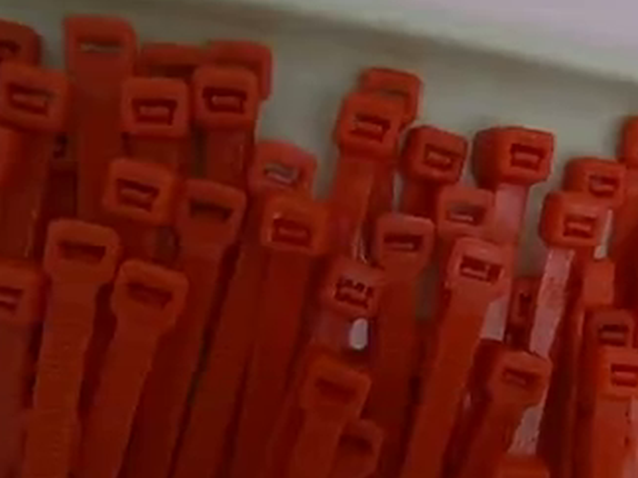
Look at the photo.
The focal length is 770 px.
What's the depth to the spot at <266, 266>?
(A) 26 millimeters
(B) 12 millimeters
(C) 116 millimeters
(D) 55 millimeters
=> C
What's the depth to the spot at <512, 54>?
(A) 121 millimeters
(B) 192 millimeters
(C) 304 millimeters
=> A
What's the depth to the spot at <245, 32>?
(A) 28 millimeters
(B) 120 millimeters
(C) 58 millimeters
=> B
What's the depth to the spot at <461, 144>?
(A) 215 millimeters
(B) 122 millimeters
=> B
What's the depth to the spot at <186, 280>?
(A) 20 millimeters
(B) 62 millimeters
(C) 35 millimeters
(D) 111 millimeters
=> D
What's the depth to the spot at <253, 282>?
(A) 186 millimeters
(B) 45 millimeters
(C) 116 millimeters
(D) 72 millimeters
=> C
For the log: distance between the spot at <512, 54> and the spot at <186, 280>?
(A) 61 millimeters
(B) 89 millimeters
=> A
